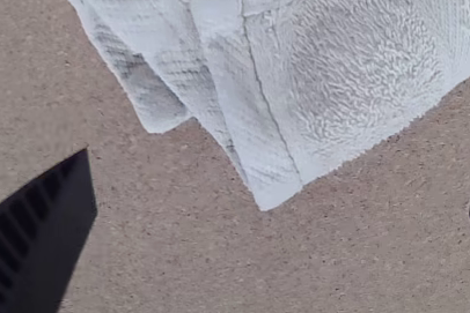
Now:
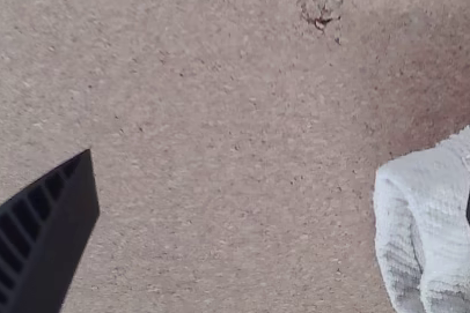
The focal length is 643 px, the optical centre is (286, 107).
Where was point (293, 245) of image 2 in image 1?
[23, 48]
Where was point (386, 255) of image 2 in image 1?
[98, 37]
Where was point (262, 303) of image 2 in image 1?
[13, 111]
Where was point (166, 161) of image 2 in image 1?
out of view
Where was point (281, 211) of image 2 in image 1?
[7, 21]
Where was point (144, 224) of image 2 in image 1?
out of view
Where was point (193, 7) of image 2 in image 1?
out of view
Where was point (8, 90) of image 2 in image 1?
out of view
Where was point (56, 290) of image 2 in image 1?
on the gripper
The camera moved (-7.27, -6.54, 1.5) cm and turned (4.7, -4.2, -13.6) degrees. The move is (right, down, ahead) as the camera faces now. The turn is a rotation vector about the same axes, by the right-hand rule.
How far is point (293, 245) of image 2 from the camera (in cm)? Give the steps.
Same point in image 1: (23, 48)
Lens distortion: too large to triangulate
Depth ≈ 19.6 cm
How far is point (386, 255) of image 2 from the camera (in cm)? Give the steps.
Same point in image 1: (98, 37)
Lens distortion: too large to triangulate
Depth ≈ 19.1 cm
